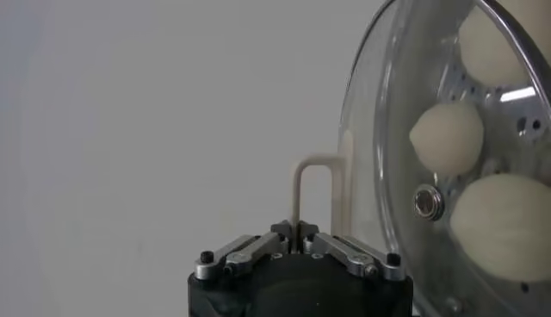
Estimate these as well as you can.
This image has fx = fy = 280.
the surface at column 284, row 198 z distance from camera - 55 centimeters
camera range to the surface at column 140, row 211 - 56 centimeters
camera range to the surface at column 198, row 16 - 56 centimeters
measured depth of the surface at column 77, row 290 - 56 centimeters
